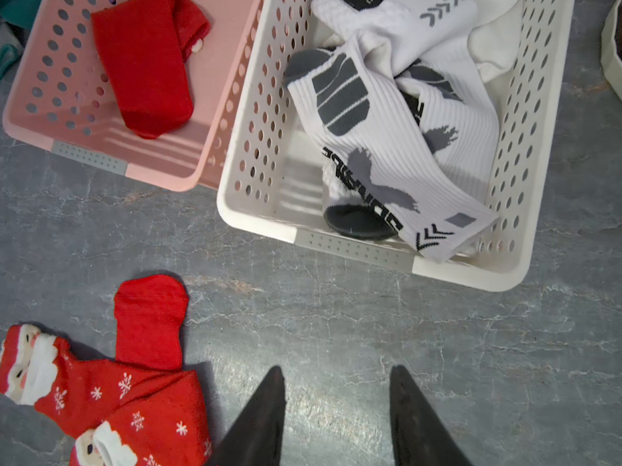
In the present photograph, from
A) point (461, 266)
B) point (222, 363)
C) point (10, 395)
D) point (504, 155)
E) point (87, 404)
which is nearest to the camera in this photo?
point (461, 266)

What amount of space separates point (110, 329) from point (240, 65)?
0.297 metres

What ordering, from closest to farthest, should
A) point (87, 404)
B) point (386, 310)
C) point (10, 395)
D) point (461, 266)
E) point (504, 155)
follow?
point (461, 266) → point (504, 155) → point (386, 310) → point (87, 404) → point (10, 395)

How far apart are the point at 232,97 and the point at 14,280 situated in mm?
365

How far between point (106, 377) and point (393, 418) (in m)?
0.343

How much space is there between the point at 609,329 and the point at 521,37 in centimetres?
23.6

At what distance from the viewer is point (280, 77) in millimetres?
244

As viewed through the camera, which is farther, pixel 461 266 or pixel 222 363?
pixel 222 363

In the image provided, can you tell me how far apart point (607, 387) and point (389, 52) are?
0.995 feet

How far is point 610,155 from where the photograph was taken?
0.214 meters

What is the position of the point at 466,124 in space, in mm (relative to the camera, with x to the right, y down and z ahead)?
(122, -79, 205)

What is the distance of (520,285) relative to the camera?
0.736 feet

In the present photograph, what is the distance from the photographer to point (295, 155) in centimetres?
28.1

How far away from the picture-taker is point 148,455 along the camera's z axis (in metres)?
0.279

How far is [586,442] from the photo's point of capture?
0.204m

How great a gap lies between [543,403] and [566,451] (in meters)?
0.036

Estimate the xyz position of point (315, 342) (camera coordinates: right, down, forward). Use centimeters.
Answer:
(0.6, 9.8, 26.6)

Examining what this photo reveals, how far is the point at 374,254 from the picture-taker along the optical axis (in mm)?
177

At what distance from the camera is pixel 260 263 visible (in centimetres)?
28.7

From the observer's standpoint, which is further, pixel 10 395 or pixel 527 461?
pixel 10 395

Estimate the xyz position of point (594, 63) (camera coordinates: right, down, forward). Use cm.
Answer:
(25.4, -14.1, 22.2)

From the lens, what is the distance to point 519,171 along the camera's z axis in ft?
0.585
